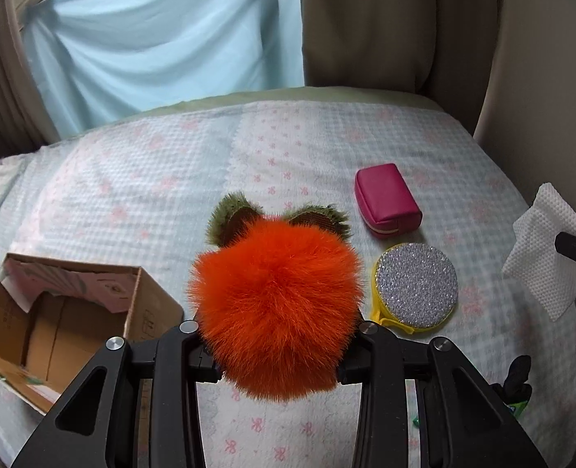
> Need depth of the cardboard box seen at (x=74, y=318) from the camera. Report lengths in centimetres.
About 25 centimetres
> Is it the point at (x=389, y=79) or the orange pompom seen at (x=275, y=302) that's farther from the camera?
The point at (x=389, y=79)
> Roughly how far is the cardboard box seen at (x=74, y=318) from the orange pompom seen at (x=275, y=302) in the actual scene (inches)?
About 14 inches
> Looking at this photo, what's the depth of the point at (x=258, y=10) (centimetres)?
About 57 centimetres
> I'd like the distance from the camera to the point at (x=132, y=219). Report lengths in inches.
About 14 inches
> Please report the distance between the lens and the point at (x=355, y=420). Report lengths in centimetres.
About 19 centimetres
